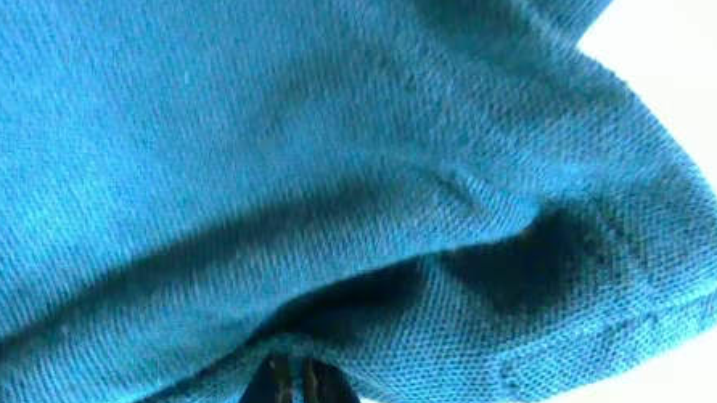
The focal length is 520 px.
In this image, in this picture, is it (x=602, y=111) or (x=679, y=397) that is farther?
(x=679, y=397)

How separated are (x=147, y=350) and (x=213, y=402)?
0.055 feet

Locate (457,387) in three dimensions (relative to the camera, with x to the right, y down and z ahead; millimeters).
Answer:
(17, 33, 96)

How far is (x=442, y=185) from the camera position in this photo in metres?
0.093

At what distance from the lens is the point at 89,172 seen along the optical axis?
8.2cm

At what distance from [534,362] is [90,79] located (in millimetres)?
90

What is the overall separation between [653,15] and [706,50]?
1.6 centimetres

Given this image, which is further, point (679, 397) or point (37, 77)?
point (679, 397)

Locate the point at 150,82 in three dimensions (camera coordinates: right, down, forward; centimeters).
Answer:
(-3.4, -1.9, 8.1)

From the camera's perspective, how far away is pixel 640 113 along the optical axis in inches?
3.62

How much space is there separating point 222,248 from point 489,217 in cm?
4.8

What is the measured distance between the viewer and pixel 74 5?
0.073 meters

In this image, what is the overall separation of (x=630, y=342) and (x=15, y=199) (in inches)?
4.37

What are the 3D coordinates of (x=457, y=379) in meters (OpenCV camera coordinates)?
(0.017, 0.032, 0.096)

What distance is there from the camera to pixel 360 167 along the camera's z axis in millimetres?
92

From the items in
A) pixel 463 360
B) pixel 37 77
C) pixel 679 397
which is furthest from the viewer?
pixel 679 397

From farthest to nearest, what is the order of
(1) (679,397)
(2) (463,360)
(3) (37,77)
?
(1) (679,397), (2) (463,360), (3) (37,77)

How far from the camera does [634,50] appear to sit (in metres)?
0.107

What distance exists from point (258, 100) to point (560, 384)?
7.5cm

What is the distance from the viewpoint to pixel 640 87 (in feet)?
0.365

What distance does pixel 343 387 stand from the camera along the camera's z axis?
76 millimetres

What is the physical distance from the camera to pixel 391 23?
0.285 ft
